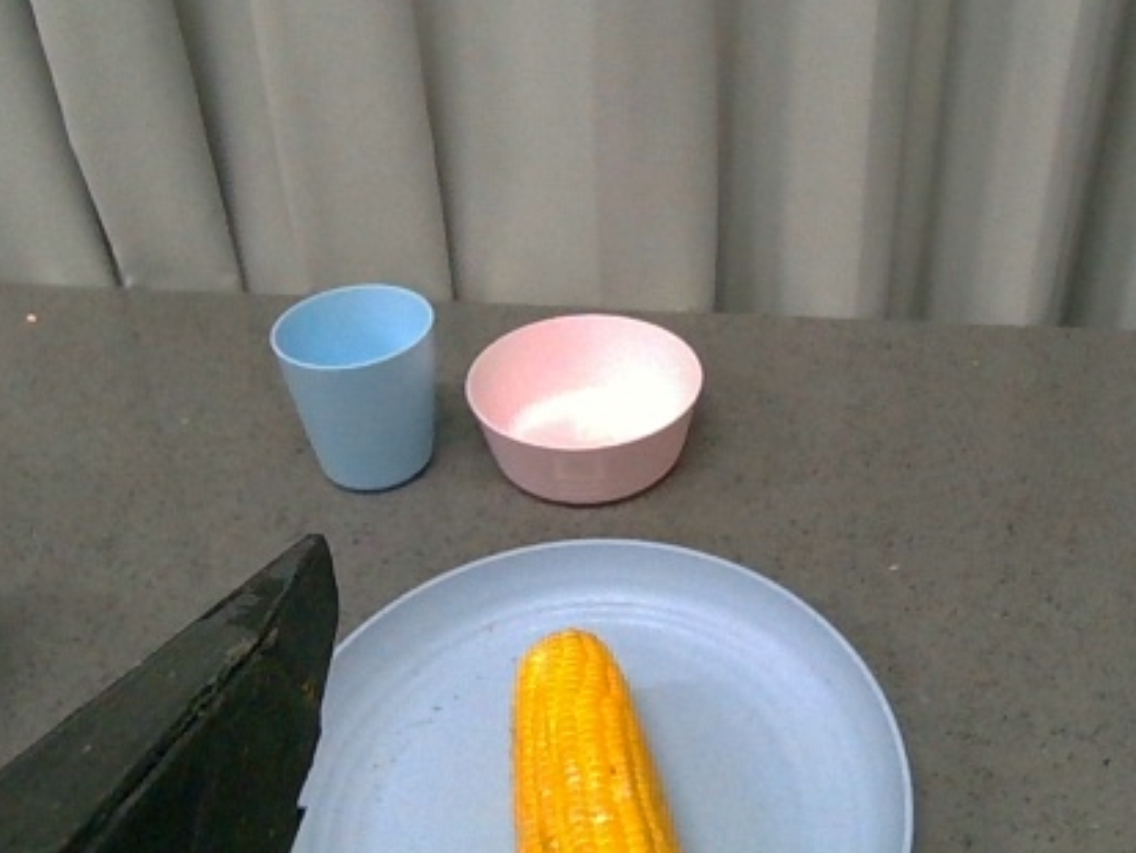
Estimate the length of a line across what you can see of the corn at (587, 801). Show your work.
Physical size: about 4.6 cm
Edge pixels: (518, 809), (660, 793)
Size in the image = sqrt((660 - 518)^2 + (809 - 793)^2) = 143 px
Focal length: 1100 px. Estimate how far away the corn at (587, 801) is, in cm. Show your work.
Distance from the camera = focal length * physical size / size in the image = 1100 * 4.6 / 143 = 35.4 cm
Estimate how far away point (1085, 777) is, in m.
0.407
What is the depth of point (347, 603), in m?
0.489
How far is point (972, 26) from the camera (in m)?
0.641
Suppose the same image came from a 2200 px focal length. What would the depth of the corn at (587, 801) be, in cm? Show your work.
Distance from the camera = focal length * physical size / size in the image = 2200 * 4.6 / 143 = 70.8 cm
